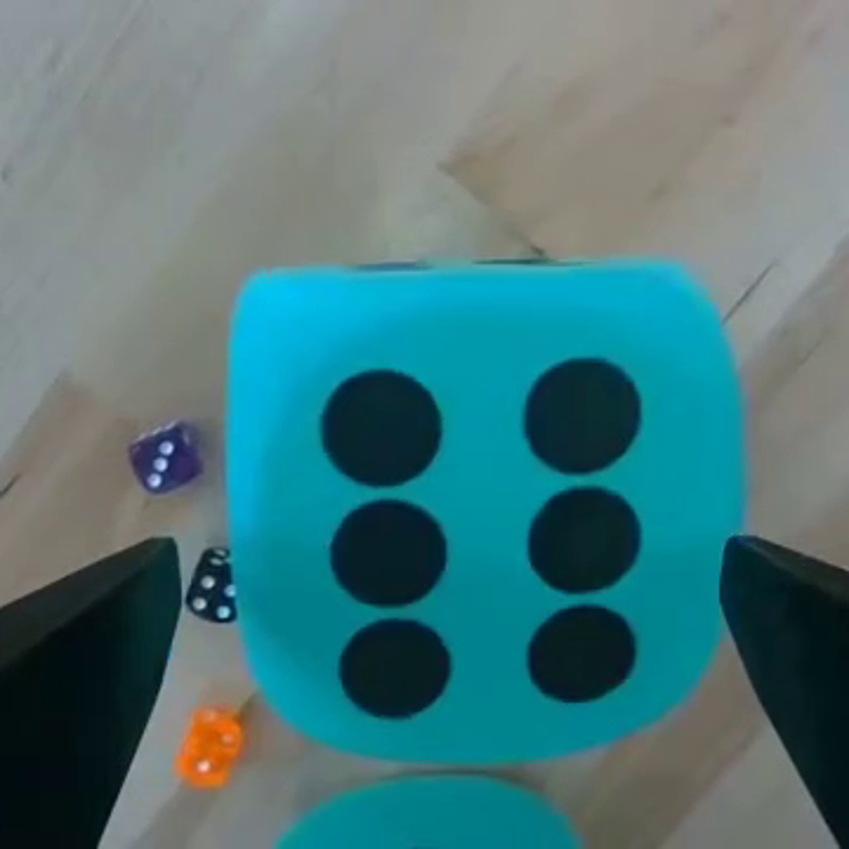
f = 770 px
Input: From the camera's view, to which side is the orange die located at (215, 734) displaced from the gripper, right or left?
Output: Left.
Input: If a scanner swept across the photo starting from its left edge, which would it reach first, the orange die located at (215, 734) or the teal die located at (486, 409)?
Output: The orange die.
